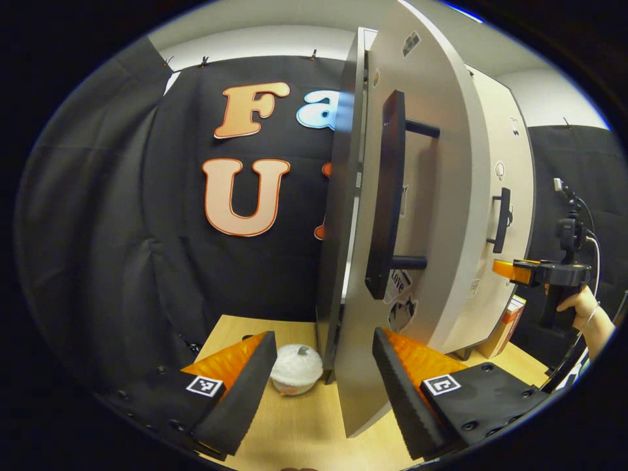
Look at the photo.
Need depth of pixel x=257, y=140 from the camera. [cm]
72.5 cm.
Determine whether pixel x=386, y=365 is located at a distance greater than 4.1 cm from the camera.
Yep.
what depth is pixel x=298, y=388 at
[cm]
37.9 cm.
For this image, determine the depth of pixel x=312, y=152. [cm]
74.5 cm.
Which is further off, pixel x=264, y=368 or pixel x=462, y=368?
Pixel x=264, y=368.
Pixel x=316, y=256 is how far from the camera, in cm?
82.9 cm.
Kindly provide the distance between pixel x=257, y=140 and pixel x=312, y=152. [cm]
22.6 cm.
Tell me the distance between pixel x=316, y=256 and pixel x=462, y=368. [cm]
76.7 cm.
